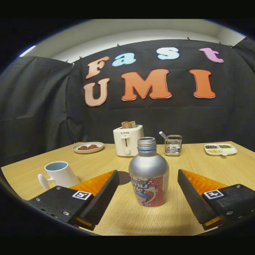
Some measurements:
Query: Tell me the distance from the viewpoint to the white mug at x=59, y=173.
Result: The white mug at x=59, y=173 has a depth from the camera of 0.222 m.
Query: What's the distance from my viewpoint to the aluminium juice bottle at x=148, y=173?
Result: In camera coordinates, the aluminium juice bottle at x=148, y=173 has a depth of 0.168 m.
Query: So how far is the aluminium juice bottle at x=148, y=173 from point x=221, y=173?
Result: Measured point to point, the aluminium juice bottle at x=148, y=173 and point x=221, y=173 are 0.290 m apart.
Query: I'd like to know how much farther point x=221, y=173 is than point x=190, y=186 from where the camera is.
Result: Point x=221, y=173 is more remote from the camera than point x=190, y=186 by 0.168 m.
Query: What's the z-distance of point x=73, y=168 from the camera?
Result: By my estimate, point x=73, y=168 is 0.419 m from the camera.
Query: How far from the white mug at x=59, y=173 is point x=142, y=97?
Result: Between point x=142, y=97 and the white mug at x=59, y=173, the distance is 0.803 m.
